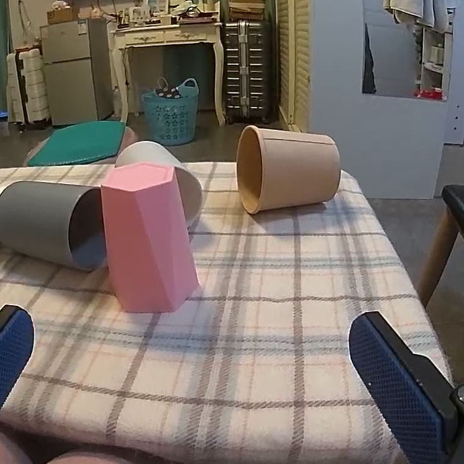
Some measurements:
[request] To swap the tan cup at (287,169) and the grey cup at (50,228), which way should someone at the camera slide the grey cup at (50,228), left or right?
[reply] right
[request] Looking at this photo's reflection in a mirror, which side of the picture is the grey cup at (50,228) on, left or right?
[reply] right
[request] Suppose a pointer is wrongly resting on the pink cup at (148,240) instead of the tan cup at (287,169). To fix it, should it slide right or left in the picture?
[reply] right
